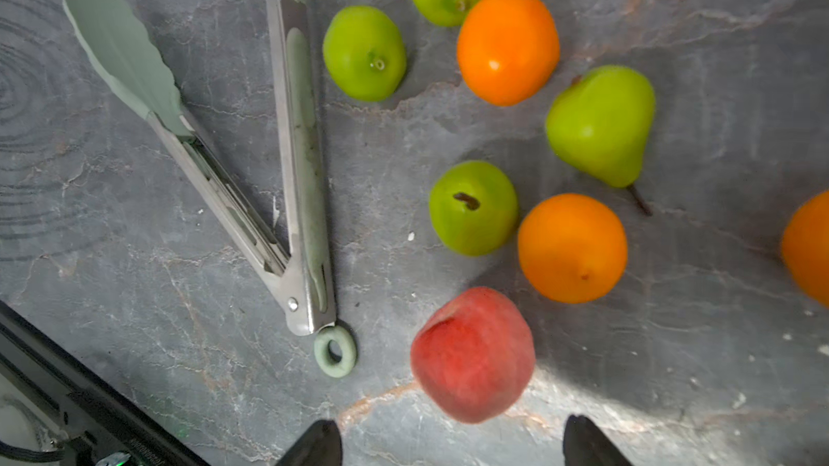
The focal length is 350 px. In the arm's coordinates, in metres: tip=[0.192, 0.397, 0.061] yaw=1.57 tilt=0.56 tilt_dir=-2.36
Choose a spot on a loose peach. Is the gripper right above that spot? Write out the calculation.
Loose peach: at (473, 353)
Going straight down, the gripper lands at: (472, 409)
Gap right in the image ≈ 0.001 m
Gap up in the image ≈ 0.017 m
Image right, in the arm's axes = (cos(yaw), sin(yaw)) = (cos(1.57), sin(1.57)) = (0.001, 1.000)
Image up, in the arm's axes = (-sin(yaw), cos(yaw)) = (-1.000, 0.001)
Move = gap right × image right + gap up × image up = 0.001 × (0.001, 1.000) + 0.017 × (-1.000, 0.001) = (-0.017, 0.001) m
Goal = tip + move = (0.192, 0.397) + (-0.017, 0.001) = (0.175, 0.398) m
Length of the move = √((-0.017)² + 0.001²) = 0.017 m
Lined up (within 0.02 m)? 0.017 < 0.02, so yes
